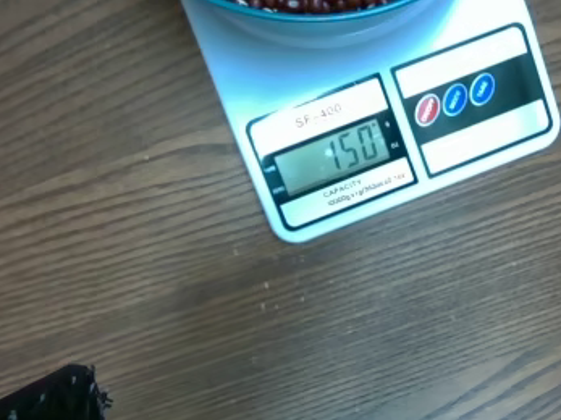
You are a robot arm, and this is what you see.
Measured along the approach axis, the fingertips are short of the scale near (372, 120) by 17 centimeters.
